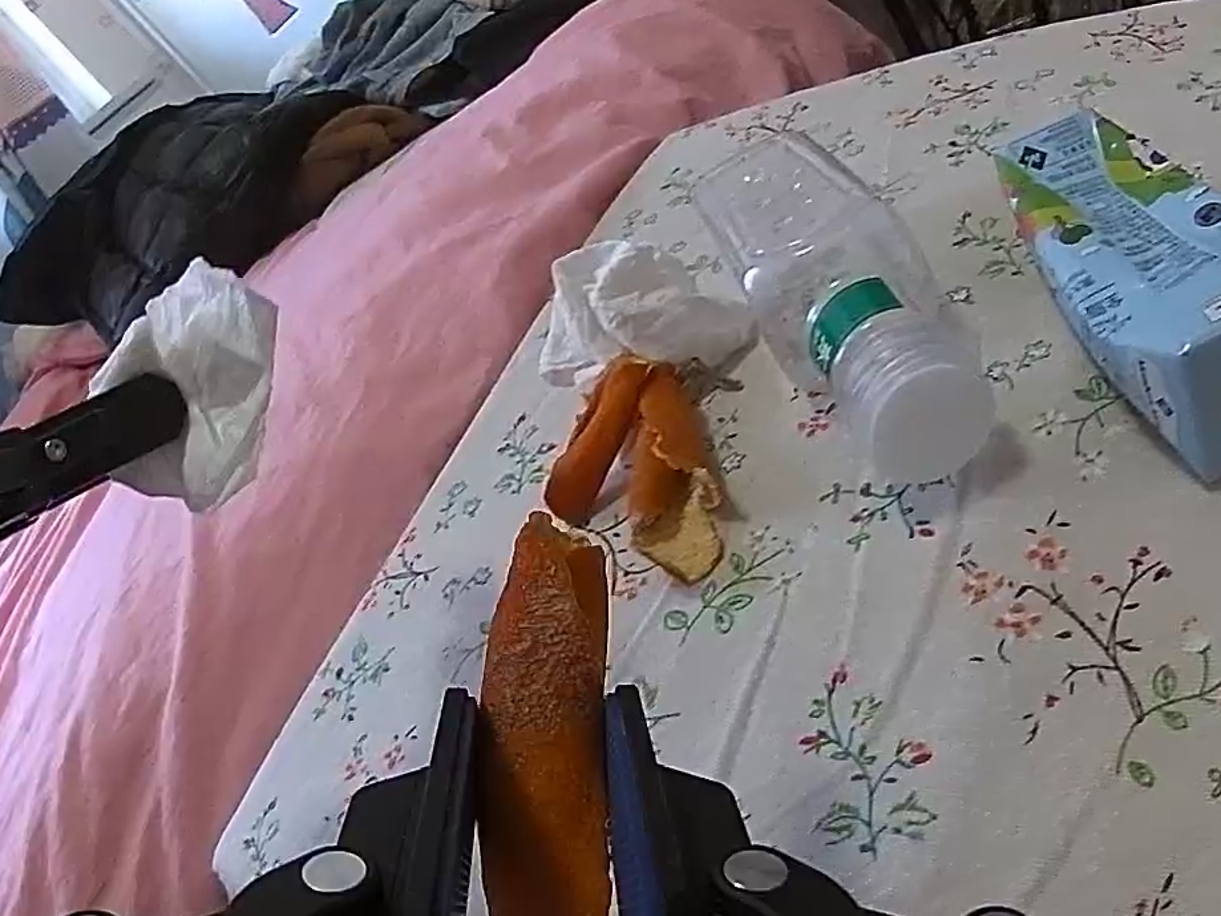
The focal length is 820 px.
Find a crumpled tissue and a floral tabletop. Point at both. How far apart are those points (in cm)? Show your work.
Crumpled tissue: at (643, 301), depth ~ 29.0 cm
Floral tabletop: at (1201, 709), depth ~ 12.4 cm
Gap across the image ~ 15.3 cm
Depth gap = 29.0 - 12.4 = 16.6 cm
Straight-line distance = sqrt(gap across the image**2 + depth gap**2) = sqrt(15.3**2 + 16.6**2) = 22.6 cm
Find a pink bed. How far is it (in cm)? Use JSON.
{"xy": [359, 408], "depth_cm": 42.1}
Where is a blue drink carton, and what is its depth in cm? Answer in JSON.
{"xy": [1188, 294], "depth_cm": 13.9}
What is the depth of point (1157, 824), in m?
0.12
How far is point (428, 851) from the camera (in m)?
0.08
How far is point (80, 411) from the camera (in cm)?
16.9
